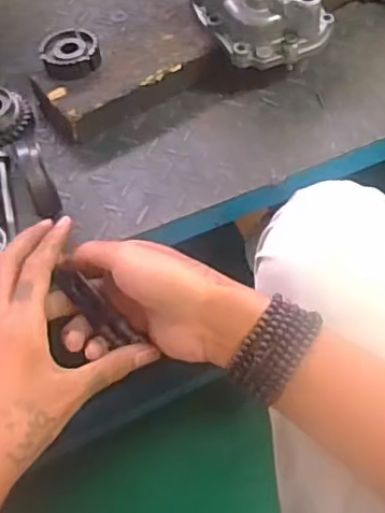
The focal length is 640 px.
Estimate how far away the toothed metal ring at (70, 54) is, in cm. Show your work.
Opposite edges: (39, 54), (100, 54)
True size: about 6.5 cm
Size in the image = 100 - 39 = 61 px
Depth = focal length * true size / size in the image = 640 * 6.5 / 61 = 68.2 cm
